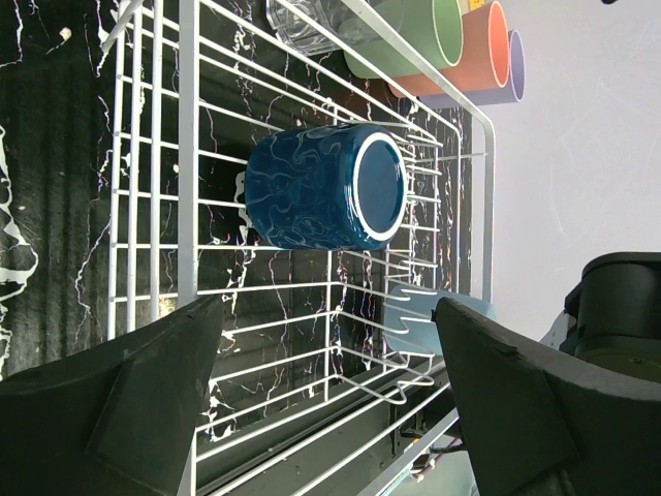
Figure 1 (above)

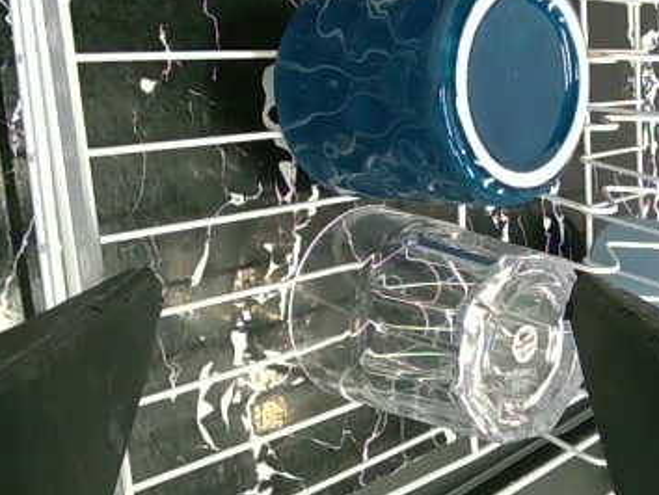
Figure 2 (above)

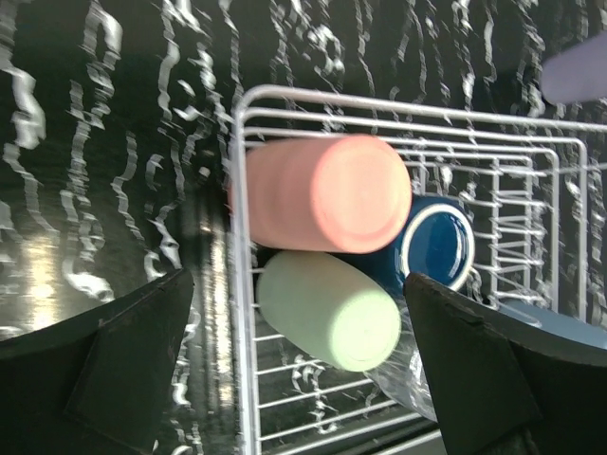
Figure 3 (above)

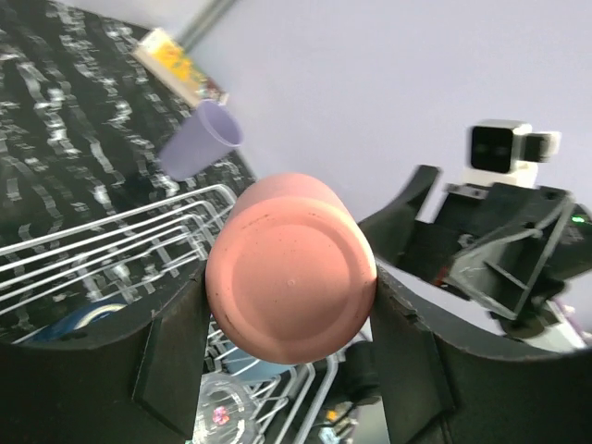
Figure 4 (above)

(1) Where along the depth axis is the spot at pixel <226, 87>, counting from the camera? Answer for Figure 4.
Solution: 873 mm
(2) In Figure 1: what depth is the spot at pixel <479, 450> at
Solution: 107 mm
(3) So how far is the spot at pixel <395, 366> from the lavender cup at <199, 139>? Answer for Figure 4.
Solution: 498 mm
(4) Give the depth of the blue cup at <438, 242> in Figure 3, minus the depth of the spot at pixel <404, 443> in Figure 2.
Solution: -93 mm
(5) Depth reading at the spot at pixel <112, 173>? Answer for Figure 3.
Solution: 276 mm
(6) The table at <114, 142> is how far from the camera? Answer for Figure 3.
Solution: 276 mm
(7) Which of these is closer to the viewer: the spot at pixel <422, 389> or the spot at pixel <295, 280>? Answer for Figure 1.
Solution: The spot at pixel <295, 280>
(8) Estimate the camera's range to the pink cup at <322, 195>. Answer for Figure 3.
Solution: 179 mm
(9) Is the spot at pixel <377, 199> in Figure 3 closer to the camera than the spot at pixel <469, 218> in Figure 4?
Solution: Yes
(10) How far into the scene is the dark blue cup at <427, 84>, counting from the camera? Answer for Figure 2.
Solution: 214 mm
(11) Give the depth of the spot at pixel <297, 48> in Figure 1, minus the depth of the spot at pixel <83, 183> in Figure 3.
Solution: 90 mm
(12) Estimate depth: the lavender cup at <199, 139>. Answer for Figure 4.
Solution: 539 mm
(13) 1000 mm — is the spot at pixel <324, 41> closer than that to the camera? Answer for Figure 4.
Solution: Yes
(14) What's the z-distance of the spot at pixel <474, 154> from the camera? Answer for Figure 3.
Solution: 434 mm
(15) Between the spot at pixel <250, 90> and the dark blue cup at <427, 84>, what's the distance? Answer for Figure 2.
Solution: 104 mm
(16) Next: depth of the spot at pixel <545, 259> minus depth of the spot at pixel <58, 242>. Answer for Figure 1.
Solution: 552 mm
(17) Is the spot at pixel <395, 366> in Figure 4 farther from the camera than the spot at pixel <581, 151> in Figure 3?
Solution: No
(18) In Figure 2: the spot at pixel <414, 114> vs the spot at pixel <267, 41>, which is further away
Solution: The spot at pixel <267, 41>
